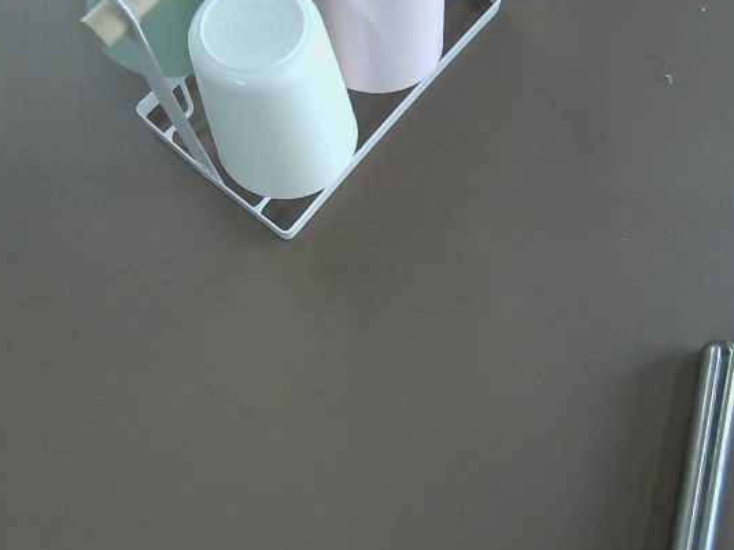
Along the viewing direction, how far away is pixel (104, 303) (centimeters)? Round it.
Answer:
41
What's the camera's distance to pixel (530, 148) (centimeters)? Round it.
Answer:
44
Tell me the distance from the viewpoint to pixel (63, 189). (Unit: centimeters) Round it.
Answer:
43
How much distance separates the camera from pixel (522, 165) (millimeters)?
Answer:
434
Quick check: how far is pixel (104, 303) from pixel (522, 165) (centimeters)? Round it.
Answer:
29
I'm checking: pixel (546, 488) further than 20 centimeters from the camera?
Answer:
Yes
